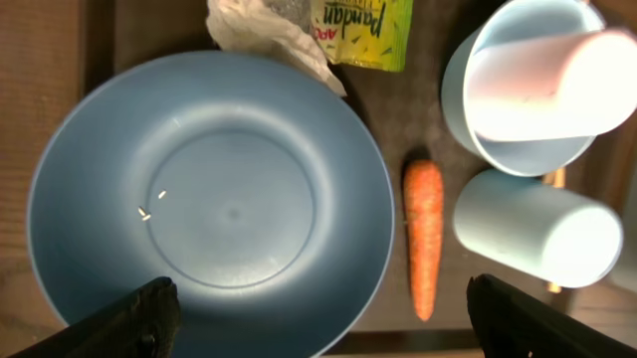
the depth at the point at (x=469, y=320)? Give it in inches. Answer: 11.5in
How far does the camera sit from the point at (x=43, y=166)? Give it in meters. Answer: 0.158m
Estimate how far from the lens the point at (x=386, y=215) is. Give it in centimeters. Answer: 20.4cm
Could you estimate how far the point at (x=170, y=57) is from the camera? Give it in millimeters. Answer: 160mm
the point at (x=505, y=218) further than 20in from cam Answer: No
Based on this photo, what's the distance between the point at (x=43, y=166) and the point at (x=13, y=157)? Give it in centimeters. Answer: 6.8cm
